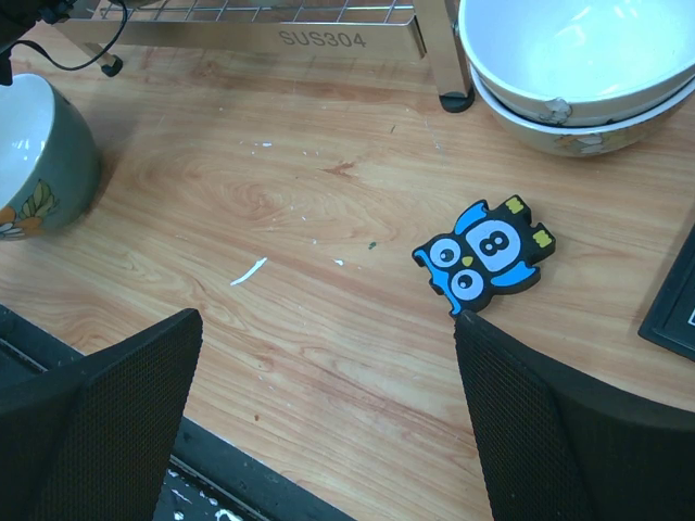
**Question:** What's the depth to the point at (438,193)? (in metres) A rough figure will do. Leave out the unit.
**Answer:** 0.30

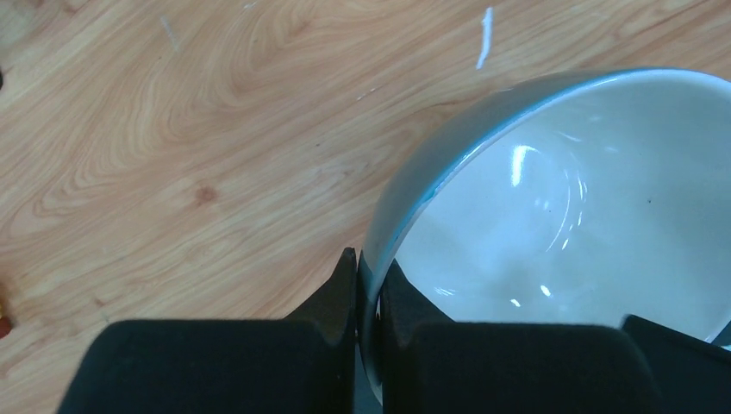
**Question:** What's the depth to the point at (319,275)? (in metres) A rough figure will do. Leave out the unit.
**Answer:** 0.27

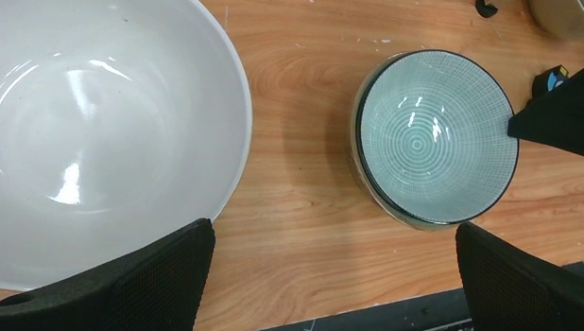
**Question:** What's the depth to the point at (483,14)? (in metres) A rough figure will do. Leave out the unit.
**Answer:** 0.38

